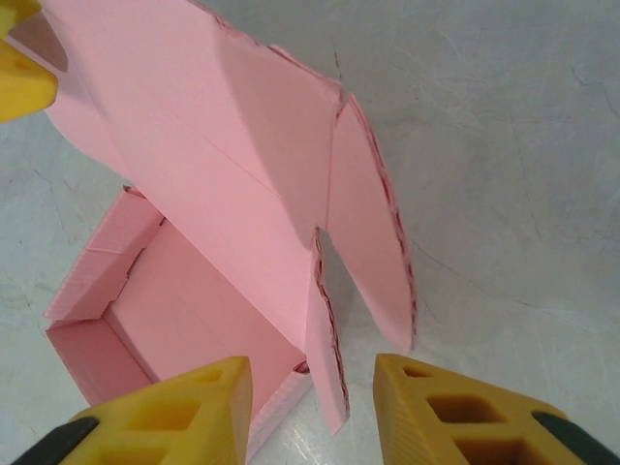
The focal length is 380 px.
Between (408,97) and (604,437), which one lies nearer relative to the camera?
(604,437)

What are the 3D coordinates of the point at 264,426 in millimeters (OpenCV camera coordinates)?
(-21, 100, 197)

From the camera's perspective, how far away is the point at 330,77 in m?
0.224

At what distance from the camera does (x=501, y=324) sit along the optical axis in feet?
0.581

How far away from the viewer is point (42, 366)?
0.981 feet

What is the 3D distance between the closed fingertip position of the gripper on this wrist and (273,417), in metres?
0.114

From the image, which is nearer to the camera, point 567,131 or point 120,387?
point 567,131

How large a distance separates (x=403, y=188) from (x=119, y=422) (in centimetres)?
17.1

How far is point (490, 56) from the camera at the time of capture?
190mm

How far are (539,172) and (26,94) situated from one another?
0.222 meters

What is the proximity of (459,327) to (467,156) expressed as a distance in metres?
0.085

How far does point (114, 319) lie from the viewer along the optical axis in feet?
0.894

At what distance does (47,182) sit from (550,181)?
362mm

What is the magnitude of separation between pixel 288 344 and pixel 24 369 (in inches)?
9.50

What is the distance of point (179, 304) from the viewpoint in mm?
251

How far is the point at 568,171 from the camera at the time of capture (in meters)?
0.172

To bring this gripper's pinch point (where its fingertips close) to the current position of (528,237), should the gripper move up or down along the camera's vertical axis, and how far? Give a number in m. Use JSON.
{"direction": "up", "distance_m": 0.033}

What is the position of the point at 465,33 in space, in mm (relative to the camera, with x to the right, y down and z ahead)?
(83, -104, 196)

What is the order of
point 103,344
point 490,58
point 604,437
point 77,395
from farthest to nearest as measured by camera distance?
1. point 77,395
2. point 103,344
3. point 490,58
4. point 604,437

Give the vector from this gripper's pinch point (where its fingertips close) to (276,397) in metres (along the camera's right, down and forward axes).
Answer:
(-0.015, 0.040, 0.081)

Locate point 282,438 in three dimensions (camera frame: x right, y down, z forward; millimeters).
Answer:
(-13, 116, 214)

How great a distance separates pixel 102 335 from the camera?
26.4cm

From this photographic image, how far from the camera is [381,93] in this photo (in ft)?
0.693

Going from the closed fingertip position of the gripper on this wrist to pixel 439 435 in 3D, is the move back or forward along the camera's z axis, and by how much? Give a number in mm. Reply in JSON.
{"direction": "back", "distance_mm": 36}

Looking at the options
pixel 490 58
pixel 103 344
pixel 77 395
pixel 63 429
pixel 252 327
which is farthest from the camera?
pixel 77 395

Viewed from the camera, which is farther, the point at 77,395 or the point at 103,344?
the point at 77,395

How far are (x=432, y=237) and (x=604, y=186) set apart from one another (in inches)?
3.00
